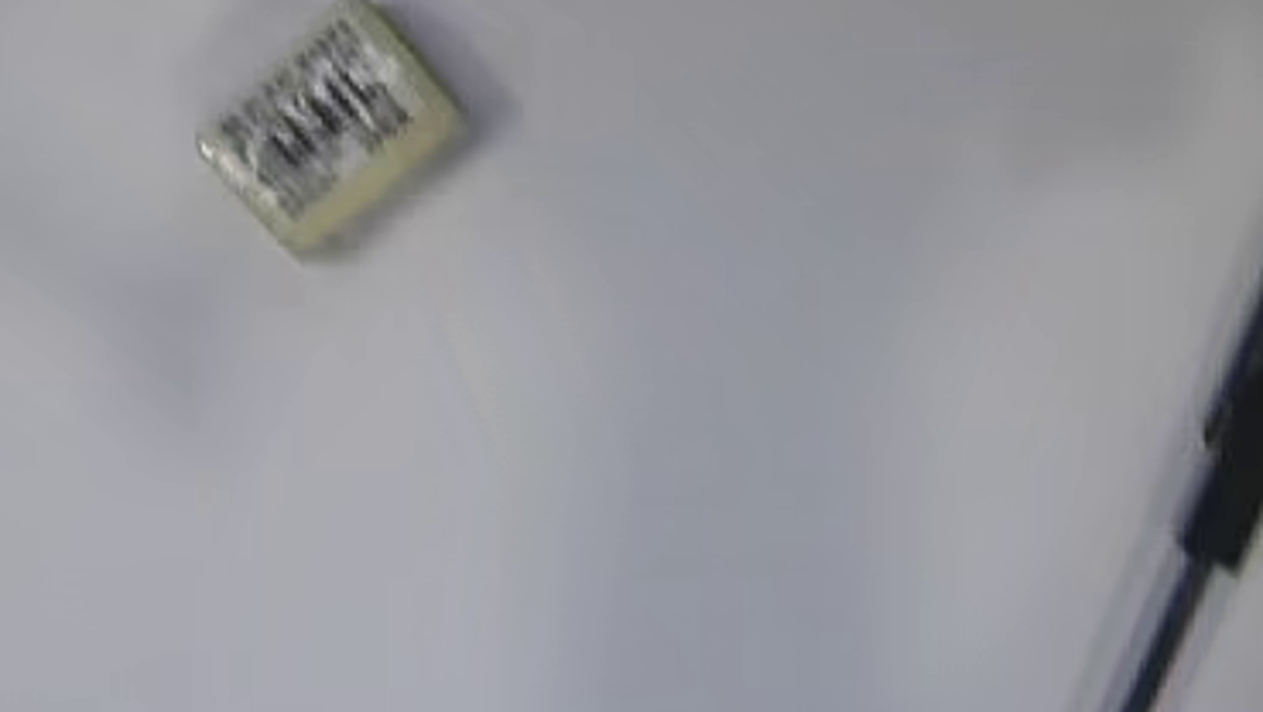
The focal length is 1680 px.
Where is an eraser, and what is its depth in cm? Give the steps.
Position in the image: (337, 121)
Edge pixels: (253, 210), (419, 56)
Size in the image = sqrt((419 - 253)^2 + (210 - 56)^2) = 226 px
Real size: about 3.2 cm
Distance from the camera = focal length * real size / size in the image = 1680 * 3.2 / 226 = 23.8 cm
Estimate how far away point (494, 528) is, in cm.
26.2
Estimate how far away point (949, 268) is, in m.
0.259
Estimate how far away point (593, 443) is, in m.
0.260
